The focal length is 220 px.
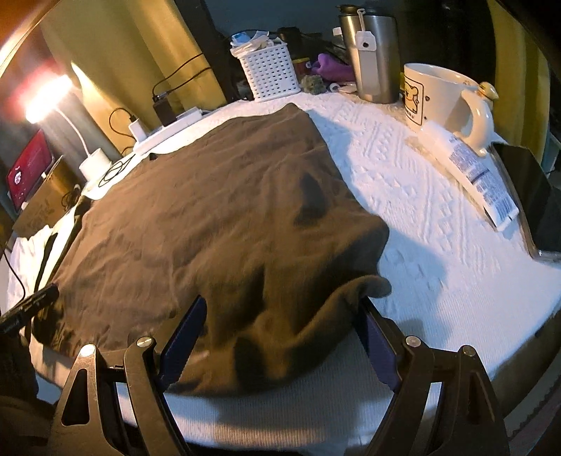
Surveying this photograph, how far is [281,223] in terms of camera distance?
0.152 m

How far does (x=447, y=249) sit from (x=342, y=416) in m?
0.123

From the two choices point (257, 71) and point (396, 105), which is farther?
point (257, 71)

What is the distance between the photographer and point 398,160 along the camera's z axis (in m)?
0.176

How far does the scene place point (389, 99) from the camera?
0.244 meters

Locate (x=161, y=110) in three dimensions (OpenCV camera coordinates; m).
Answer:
(-0.268, -0.301, 0.380)

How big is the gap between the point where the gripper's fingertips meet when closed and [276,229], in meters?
0.049

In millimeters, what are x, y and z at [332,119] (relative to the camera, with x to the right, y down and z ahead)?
(75, -166, 255)

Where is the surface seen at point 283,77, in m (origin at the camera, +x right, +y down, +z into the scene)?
(0.011, -0.317, 0.332)

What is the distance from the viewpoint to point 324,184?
16.8 cm

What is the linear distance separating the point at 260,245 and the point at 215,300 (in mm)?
47

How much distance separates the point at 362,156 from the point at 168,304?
0.711 ft

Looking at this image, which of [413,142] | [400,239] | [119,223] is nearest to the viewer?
[400,239]

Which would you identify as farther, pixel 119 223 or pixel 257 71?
pixel 257 71

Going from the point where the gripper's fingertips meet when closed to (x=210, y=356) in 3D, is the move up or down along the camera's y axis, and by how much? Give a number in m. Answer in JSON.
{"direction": "down", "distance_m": 0.035}

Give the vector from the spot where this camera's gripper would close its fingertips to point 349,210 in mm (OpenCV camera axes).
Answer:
(50, -58, 20)

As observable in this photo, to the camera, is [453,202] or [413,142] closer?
[453,202]

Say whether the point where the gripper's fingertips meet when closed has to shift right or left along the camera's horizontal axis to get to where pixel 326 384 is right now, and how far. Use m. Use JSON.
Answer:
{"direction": "right", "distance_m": 0.025}

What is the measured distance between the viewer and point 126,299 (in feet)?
0.531

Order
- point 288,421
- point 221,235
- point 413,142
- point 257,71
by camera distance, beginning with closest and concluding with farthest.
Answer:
point 288,421
point 221,235
point 413,142
point 257,71

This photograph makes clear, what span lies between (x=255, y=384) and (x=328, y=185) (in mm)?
150

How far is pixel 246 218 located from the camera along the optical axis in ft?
0.554

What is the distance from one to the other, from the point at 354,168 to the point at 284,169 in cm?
6.6

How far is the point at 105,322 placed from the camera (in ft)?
0.501

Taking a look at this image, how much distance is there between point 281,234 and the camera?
0.146m

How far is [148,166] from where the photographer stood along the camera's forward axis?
1.049ft

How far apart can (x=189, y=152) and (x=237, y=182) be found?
0.151 metres
